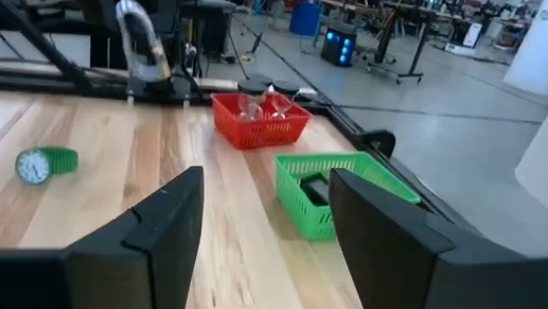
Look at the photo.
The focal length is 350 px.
Question: The watch left of the gripper? Write 1 for yes and 0 for no.
Answer: 1

Question: gripper pushed 20 cm where it points... still short of the watch? Write 1 for yes and 0 for no.
Answer: 1

